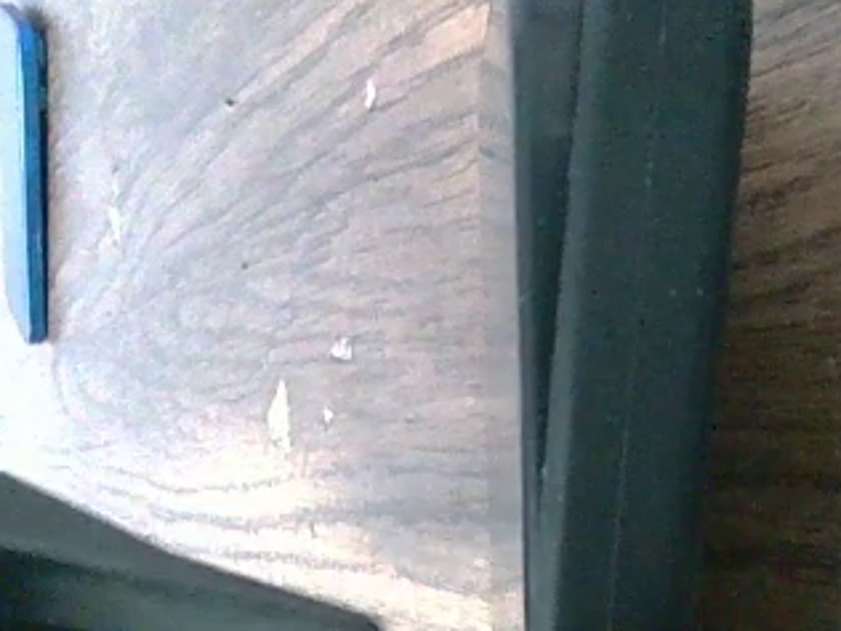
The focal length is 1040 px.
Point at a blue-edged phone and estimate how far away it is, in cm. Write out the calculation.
Position in the image: (22, 49)
Edges: (19, 8), (31, 341)
Apparent span = sqrt((31 - 19)^2 + (341 - 8)^2) = 333 px
Physical span ≈ 14.7 cm
Distance from the camera = focal length * physical span / apparent span = 1040 * 14.7 / 333 = 45.9 cm
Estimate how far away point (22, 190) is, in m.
0.462
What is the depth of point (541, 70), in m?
0.077
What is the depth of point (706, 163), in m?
0.070
